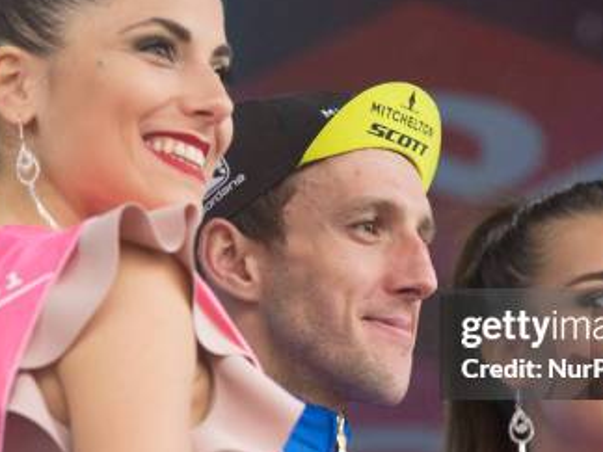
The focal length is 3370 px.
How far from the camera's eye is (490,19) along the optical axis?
208 inches

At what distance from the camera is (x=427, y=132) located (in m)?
5.06

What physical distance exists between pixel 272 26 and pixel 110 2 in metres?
1.50

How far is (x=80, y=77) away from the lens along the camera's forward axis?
11.1 feet

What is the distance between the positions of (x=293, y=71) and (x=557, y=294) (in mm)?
555

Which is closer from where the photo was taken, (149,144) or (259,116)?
(149,144)

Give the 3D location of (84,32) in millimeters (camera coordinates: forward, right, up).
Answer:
(3412, -219, 196)

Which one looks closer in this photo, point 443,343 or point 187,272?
point 187,272

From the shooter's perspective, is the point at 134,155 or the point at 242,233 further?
the point at 242,233

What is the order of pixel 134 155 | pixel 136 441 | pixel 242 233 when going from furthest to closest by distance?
pixel 242 233
pixel 134 155
pixel 136 441

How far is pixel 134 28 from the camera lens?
344 cm

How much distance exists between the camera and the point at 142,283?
9.17 feet

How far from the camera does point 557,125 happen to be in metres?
5.29

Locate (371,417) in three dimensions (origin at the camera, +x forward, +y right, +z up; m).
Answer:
(5.03, 0.10, -0.29)

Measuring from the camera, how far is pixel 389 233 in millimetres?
4831

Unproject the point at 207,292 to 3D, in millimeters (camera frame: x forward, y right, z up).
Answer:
(2984, -83, -59)

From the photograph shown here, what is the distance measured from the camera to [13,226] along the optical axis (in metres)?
3.12

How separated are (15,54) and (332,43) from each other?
1.66 metres

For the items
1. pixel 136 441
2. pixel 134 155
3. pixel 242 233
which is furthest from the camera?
pixel 242 233

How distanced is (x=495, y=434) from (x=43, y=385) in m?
2.60

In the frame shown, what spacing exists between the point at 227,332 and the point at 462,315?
2222 mm

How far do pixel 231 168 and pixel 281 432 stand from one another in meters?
1.84

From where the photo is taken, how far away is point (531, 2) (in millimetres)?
5363
